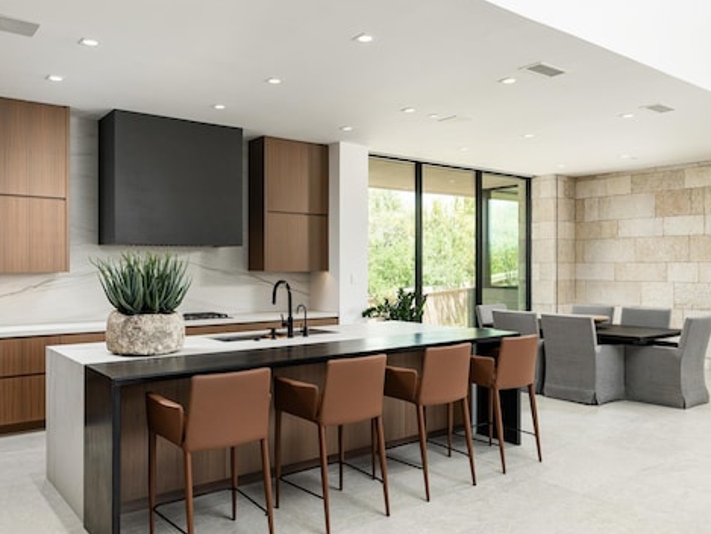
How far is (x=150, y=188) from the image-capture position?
5607 mm

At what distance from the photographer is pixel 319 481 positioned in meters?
3.93

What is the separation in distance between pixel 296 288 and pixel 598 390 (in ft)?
11.0

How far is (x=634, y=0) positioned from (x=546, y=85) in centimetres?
79

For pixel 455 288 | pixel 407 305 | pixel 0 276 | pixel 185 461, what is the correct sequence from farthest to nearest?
pixel 455 288, pixel 407 305, pixel 0 276, pixel 185 461

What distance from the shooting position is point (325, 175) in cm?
723

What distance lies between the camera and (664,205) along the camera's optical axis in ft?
30.5

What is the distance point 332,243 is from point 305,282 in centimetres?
64

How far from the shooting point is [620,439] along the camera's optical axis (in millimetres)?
5154

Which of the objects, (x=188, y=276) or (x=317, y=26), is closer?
(x=317, y=26)

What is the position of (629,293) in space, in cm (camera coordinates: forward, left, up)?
(970, -409, -40)

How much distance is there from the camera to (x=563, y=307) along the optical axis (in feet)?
32.9

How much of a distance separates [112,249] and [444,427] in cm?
351

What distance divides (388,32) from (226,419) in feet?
7.99

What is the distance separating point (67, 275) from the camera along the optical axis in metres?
5.69

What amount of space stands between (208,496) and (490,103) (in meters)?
3.89

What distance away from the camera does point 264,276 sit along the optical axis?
707cm

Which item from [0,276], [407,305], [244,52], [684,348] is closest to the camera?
[244,52]

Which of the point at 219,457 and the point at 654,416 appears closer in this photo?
the point at 219,457

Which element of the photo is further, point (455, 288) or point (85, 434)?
point (455, 288)

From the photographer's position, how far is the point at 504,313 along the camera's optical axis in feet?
22.5

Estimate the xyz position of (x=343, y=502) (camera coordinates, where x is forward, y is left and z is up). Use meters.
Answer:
(3.61, 0.07, -1.35)

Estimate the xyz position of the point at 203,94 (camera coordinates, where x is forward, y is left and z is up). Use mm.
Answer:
(5055, 1245, 1411)
